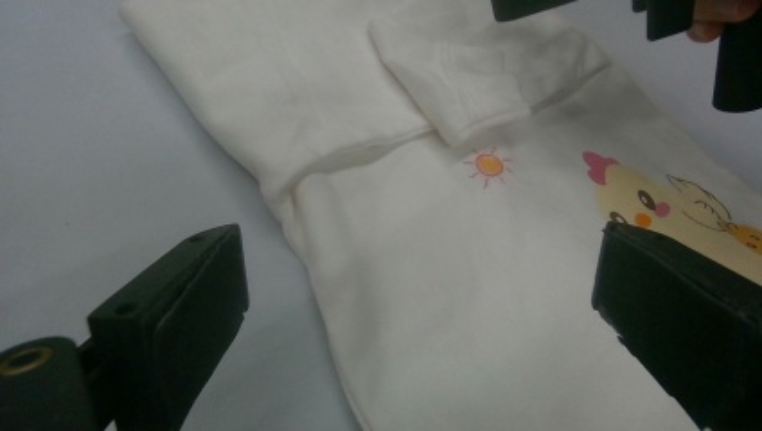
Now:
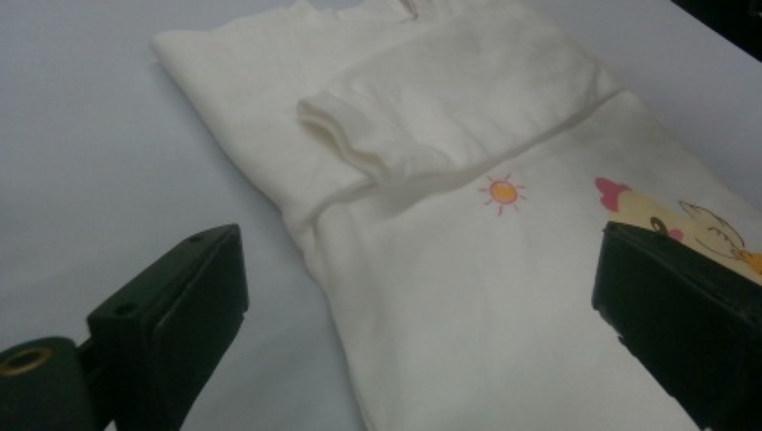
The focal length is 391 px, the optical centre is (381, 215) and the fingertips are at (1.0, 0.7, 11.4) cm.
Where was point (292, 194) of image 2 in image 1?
[268, 163]
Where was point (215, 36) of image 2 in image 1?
[188, 4]
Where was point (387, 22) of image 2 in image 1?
out of view
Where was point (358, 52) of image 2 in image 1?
[340, 22]
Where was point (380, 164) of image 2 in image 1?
[361, 132]
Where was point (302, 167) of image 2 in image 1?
[280, 135]
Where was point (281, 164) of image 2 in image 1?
[257, 132]
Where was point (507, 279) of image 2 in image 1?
[493, 251]
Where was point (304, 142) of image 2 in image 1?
[282, 110]
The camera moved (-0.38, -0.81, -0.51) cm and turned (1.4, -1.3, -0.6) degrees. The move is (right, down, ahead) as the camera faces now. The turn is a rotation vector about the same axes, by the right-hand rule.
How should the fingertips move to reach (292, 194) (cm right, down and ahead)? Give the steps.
Match in image 1: (268, 163)
Lens distortion: small
Without the rotation = (268, 163) rotated by (-1.4, 1.3, 0.6) degrees = (278, 172)
Disparity in y = 172 - 194 = -22 px
Pixels from centre = 172 - 215 = -43 px
Depth = (focal length * move down - pixels from centre * move ahead) / disparity = (391 * (-0.81) - (-43) * (-0.51)) / (-22) = (-316.71 - 21.93) / (-22) = -338.64 / (-22) = 15.4 cm
Right of the camera = (x - centre x) * depth / focal length = (292 - 381) * 15.4 / 391 = -3.5 cm
Down from the camera = (y - centre y) * depth / focal length = (194 - 215) * 15.4 / 391 = -0.8 cm
Offset = (right, down, depth) - fingertips = (-3.5, -0.8, 15.4) - (1.0, 0.7, 11.4) = (-4.5, -1.5, 4.0) cm
Would the fingertips close on that exact spot? no
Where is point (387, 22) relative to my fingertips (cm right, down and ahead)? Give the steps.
Match in image 1: out of view, so can't triangulate
Estimated depth: about 25.1 cm
Right of the camera = (x - centre x) * depth / focal length = (387 - 381) * 25.1 / 391 = 0.4 cm
Down from the camera = (y - centre y) * depth / focal length = (22 - 215) * 25.1 / 391 = -12.4 cm
Offset = (right, down, depth) - fingertips = (0.4, -12.4, 25.1) - (1.0, 0.7, 11.4) = (-0.6, -13.1, 13.7) cm
Would the fingertips close on that exact spot? no
